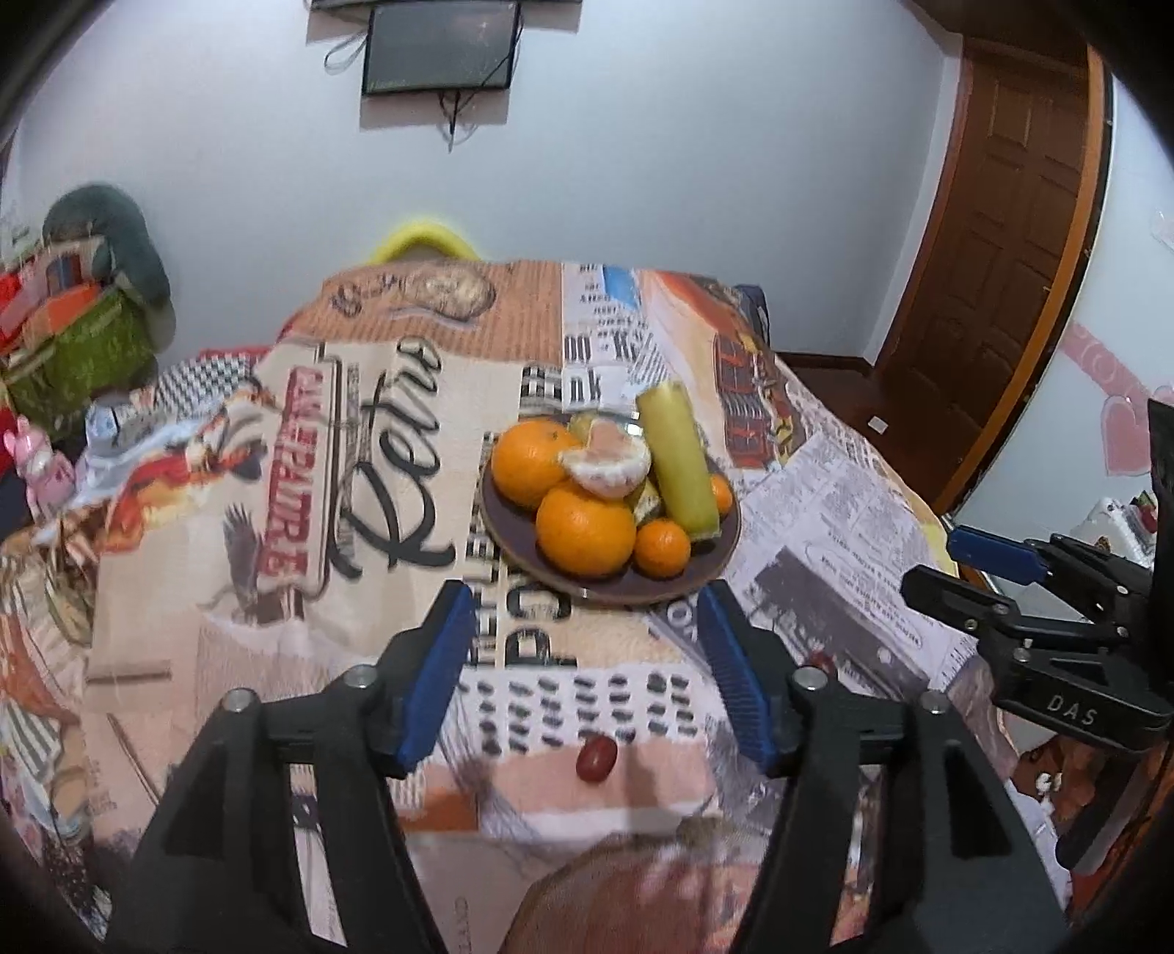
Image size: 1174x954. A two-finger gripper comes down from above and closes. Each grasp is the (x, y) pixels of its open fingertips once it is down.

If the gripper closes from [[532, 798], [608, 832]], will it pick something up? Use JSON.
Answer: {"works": false, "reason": "misses"}

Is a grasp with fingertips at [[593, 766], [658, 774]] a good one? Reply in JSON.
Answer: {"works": false, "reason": "finger_hits_object"}

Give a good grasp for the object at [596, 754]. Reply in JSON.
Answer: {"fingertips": [[560, 746], [632, 774]]}

